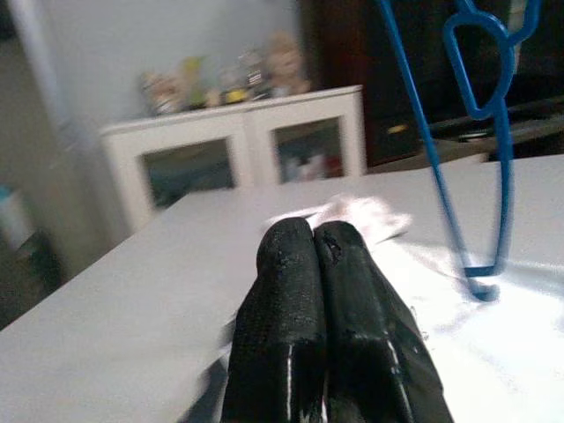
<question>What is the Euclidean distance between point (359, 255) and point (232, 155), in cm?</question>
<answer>Close to 92 centimetres.</answer>
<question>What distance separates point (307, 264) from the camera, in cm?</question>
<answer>About 7 centimetres from the camera.</answer>
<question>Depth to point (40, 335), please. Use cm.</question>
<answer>Its depth is about 36 centimetres.</answer>
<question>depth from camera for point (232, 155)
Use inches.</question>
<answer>About 38 inches.</answer>
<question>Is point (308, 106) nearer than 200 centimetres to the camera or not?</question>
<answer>yes</answer>
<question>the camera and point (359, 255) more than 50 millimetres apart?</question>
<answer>yes</answer>
